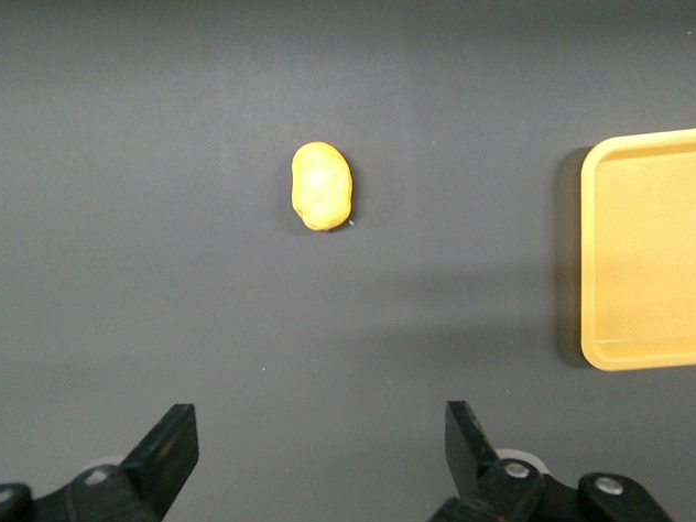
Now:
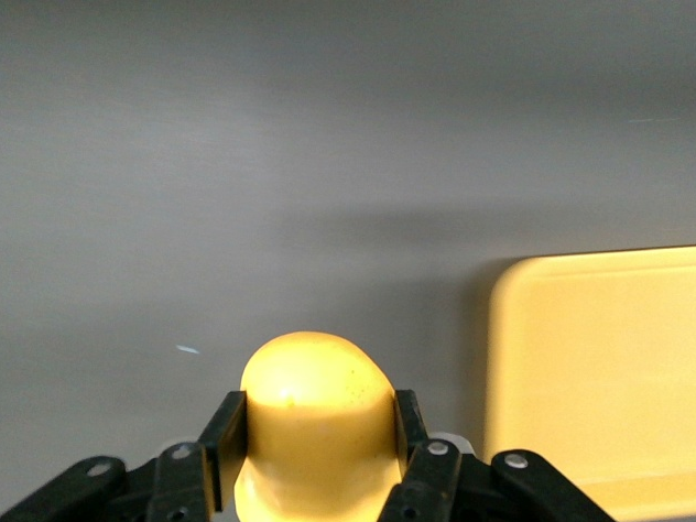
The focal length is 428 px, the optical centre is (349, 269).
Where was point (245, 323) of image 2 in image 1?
[392, 201]
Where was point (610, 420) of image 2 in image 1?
[679, 281]
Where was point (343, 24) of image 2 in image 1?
out of view
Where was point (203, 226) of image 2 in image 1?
[365, 130]
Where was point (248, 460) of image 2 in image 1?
moved
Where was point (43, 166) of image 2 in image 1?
[265, 94]
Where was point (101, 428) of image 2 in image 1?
[289, 283]
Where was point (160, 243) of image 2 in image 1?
[336, 144]
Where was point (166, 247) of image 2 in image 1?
[340, 146]
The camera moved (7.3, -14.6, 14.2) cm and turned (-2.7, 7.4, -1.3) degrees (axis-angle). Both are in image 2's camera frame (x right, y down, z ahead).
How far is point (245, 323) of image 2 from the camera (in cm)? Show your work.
Same point in image 1: (392, 201)
Lens distortion: small
Without the rotation = (392, 201) rotated by (2.7, -7.4, 1.3) degrees = (338, 181)
Shift in y = 181 - 323 = -142 px
Pixels from centre = 181 - 269 = -88 px
Depth = (focal length * move down - pixels from centre * move ahead) / shift = (428 * (-14.6) - (-88) * 14.2) / (-142) = (-6248.8 - (-1249.6)) / (-142) = -4999.2 / (-142) = 35.2 cm
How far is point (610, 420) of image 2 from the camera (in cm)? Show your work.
Same point in image 1: (679, 281)
Lens distortion: small
Without the rotation = (679, 281) rotated by (2.7, -7.4, 1.3) degrees = (598, 267)
Shift in y = 267 - 420 = -153 px
Pixels from centre = 267 - 269 = -2 px
Depth = (focal length * move down - pixels from centre * move ahead) / shift = (428 * (-14.6) - (-2) * 14.2) / (-153) = (-6248.8 - (-28.4)) / (-153) = -6220.4 / (-153) = 40.7 cm
